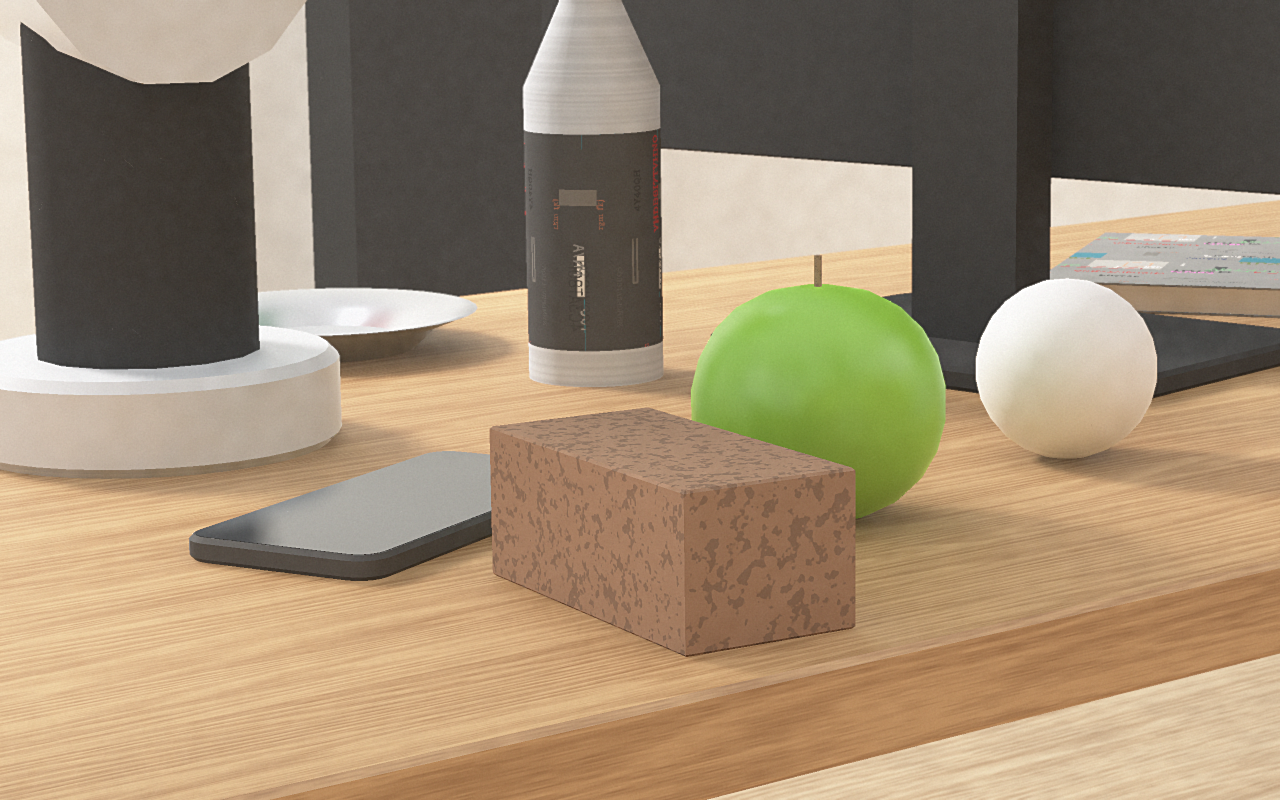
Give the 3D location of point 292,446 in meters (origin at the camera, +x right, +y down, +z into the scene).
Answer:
(-0.127, 0.017, 1.064)

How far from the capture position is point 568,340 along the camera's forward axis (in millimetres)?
1208

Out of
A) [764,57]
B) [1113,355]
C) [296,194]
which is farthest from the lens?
[296,194]

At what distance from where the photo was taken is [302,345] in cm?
110.7

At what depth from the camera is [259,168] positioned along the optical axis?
3767mm

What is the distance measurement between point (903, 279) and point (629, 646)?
726mm

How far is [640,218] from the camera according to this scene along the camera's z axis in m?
1.204

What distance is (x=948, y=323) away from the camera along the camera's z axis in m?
1.254

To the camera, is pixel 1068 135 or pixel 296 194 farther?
pixel 296 194

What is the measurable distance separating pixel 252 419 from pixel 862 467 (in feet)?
0.806

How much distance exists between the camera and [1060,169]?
1235 mm

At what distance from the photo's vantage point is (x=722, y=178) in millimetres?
4174

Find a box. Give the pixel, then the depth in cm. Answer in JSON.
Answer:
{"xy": [674, 528], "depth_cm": 79.2}

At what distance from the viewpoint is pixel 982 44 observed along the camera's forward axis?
1.221 meters

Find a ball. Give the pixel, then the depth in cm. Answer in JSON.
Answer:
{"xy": [1066, 368], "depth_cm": 101.7}

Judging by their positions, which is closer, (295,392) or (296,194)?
(295,392)

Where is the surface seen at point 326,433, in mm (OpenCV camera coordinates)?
(-116, 12, 1085)

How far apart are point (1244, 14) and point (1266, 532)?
0.306m

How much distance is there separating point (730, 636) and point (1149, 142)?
0.475 meters
